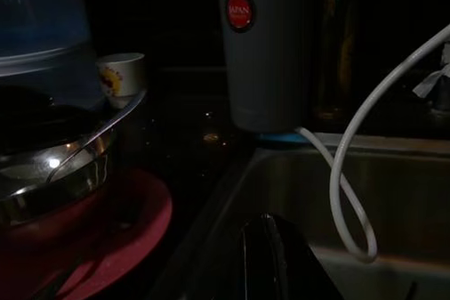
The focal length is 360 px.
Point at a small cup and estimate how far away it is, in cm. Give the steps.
Location: (122, 69)
Edge pixels: (101, 82), (145, 78)
Size in the image = sqrt((145 - 101)**2 + (82 - 78)**2) = 44 px
Physical size ~ 7.3 cm
Depth = focal length * physical size / size in the image = 360 * 7.3 / 44 = 59.7 cm
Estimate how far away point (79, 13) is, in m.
0.571
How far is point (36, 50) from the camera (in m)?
0.515
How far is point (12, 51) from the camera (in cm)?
50.3
